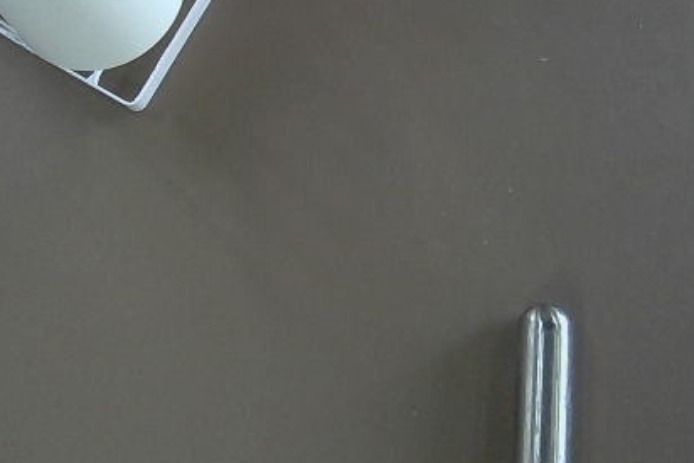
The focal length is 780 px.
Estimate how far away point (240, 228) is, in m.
0.383
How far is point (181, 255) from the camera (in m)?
0.382
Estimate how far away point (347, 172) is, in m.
0.385
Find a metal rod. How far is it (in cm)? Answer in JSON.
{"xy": [544, 443], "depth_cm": 34.2}
